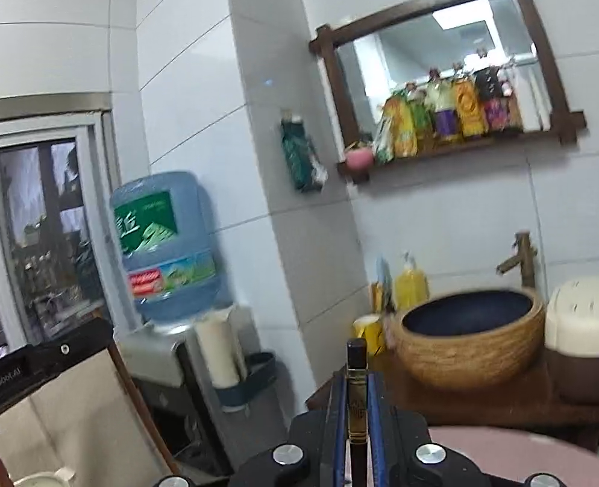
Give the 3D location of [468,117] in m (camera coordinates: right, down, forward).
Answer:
(0.438, -0.351, 0.883)

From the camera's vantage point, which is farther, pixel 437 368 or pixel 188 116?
pixel 188 116

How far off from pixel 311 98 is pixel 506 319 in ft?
2.929

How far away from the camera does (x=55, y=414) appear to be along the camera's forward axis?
791mm

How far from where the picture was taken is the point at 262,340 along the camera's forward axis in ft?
3.388

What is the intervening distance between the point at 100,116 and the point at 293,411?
1149mm

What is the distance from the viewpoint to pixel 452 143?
0.921m

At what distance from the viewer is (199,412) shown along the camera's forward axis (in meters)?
0.827

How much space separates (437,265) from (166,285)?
79.3 cm

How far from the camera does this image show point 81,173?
1031 mm

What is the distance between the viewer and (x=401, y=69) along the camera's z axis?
1053mm

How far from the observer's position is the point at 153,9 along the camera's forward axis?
1.112 m

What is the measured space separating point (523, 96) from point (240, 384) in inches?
40.12

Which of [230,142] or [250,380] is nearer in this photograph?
[250,380]

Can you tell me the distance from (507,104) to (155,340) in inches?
42.53

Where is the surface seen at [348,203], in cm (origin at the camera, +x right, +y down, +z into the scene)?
(15.9, -13.5, 122.7)

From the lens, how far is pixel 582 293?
0.563m

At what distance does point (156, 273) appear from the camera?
88.7 centimetres

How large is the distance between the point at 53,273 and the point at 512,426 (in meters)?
1.289

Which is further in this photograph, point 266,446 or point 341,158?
point 341,158

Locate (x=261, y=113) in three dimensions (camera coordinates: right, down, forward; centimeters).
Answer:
(-10.9, -34.9, 94.9)
